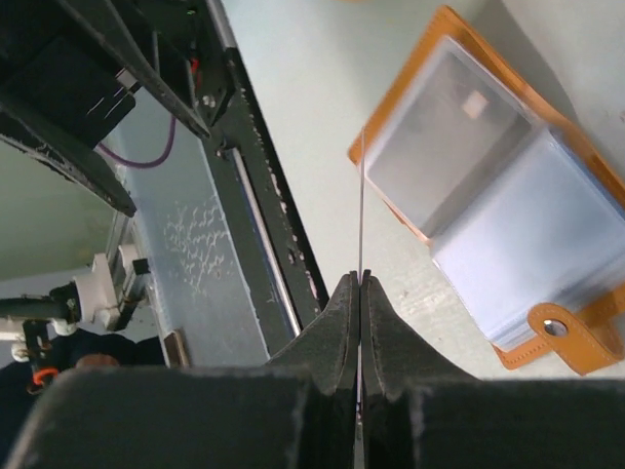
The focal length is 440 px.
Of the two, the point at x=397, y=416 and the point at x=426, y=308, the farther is the point at x=426, y=308.
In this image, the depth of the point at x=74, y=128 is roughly 25.7 centimetres.
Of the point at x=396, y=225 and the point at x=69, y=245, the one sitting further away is the point at x=69, y=245.
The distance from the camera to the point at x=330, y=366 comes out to 7.6 centimetres.
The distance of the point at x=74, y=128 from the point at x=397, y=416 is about 26.6 centimetres.
